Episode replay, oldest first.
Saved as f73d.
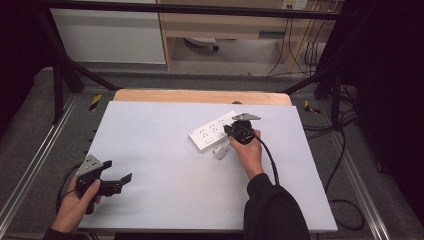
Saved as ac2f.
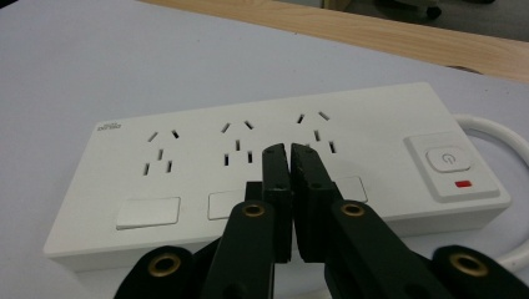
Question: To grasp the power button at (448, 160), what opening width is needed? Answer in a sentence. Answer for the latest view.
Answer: It's about 1.9 centimeters across.

